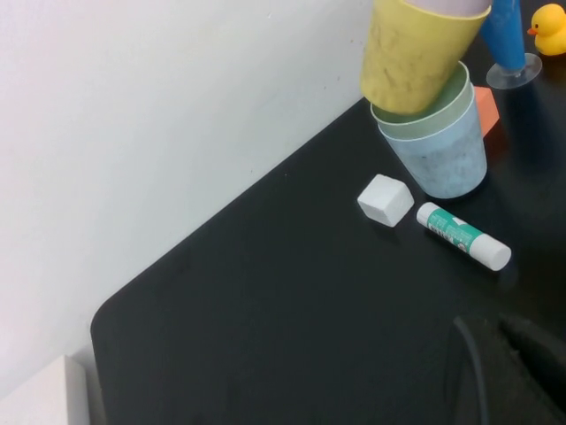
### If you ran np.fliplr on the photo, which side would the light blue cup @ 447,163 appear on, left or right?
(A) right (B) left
(B) left

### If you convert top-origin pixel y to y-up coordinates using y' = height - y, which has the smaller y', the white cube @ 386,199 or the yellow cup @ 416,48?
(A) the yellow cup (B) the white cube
(B) the white cube

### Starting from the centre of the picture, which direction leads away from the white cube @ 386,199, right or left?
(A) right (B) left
(B) left

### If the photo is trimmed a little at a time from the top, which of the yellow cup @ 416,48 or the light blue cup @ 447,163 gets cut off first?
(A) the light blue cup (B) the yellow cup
(B) the yellow cup

